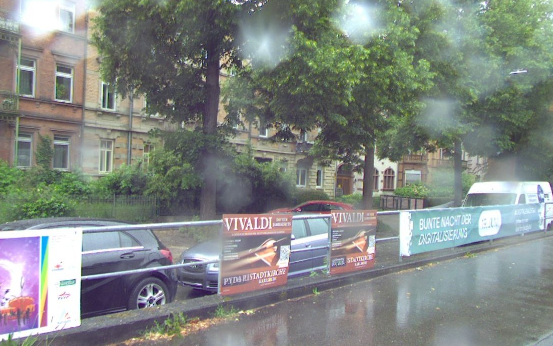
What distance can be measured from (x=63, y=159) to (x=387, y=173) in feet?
114

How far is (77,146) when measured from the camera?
1027 inches

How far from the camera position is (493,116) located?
3019 centimetres

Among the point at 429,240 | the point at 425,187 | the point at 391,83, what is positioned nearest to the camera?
the point at 429,240

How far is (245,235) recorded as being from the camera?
5.46 meters

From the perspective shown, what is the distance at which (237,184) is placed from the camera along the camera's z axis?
83.9 feet

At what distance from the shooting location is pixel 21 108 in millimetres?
23725

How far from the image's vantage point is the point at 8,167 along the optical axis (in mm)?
21806

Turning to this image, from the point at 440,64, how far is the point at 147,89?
12547 millimetres

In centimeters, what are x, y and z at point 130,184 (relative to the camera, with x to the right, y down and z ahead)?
(-675, 51, 2225)

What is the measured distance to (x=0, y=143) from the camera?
22.9 m

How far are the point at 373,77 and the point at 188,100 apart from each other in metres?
5.62

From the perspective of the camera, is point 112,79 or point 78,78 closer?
point 112,79

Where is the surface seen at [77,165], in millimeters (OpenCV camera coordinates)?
(-10950, -406, 26090)

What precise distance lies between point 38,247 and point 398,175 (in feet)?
173

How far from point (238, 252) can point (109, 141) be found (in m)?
24.5

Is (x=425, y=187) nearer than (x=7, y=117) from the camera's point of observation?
No

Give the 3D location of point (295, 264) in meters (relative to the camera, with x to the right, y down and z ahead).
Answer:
(0.32, 1.61, 9.18)

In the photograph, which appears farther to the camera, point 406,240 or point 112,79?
point 112,79

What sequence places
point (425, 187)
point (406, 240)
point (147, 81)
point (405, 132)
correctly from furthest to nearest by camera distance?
point (425, 187), point (405, 132), point (147, 81), point (406, 240)

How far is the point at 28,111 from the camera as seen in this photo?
23985 mm

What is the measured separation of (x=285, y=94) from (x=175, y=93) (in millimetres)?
4573

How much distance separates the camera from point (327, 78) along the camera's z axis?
1191 centimetres
